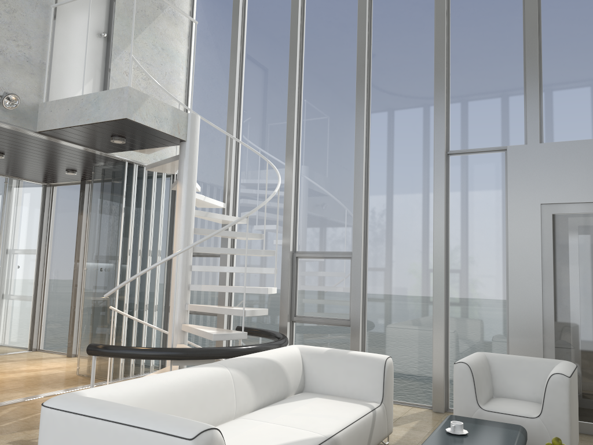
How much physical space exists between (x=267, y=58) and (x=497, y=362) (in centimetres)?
465

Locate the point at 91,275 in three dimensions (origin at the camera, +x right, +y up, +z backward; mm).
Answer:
(-2592, -671, -6501)

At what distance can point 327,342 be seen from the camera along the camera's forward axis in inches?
235

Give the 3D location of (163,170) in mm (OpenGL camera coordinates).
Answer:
(-1607, 631, -6182)

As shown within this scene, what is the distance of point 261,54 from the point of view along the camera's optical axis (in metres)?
6.85

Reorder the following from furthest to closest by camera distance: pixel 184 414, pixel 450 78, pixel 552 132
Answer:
1. pixel 450 78
2. pixel 552 132
3. pixel 184 414

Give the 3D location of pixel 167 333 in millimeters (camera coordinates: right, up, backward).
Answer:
(-1556, -1339, -6200)

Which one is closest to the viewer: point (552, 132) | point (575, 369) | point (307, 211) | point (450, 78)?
point (575, 369)

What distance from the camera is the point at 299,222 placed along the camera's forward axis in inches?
248

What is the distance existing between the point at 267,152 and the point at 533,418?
428cm

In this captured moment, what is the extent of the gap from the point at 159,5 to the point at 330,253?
4064mm

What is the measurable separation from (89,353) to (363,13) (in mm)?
4737

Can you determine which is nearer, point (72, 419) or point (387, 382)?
point (72, 419)

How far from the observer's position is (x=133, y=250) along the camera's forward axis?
6573 mm

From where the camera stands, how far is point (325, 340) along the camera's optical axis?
598cm

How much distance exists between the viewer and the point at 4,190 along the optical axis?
306 inches

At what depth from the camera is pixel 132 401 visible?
2.65m

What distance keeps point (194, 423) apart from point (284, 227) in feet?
13.9

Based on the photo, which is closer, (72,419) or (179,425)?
(179,425)

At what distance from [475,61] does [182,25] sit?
412cm

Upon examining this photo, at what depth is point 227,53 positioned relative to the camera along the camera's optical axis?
7.12 metres

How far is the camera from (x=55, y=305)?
26.8 feet
